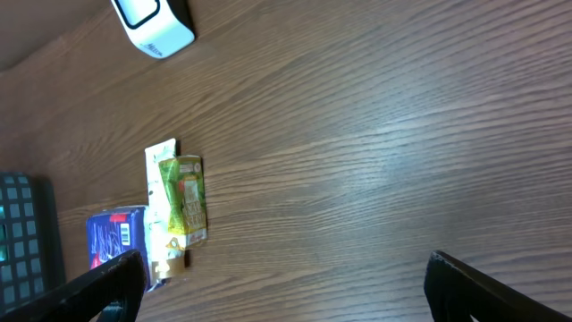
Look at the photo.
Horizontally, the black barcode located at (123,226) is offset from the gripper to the left.
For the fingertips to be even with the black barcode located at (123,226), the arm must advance 29.2 cm.
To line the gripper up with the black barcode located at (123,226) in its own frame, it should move 25.1 cm left and 21.1 cm down.
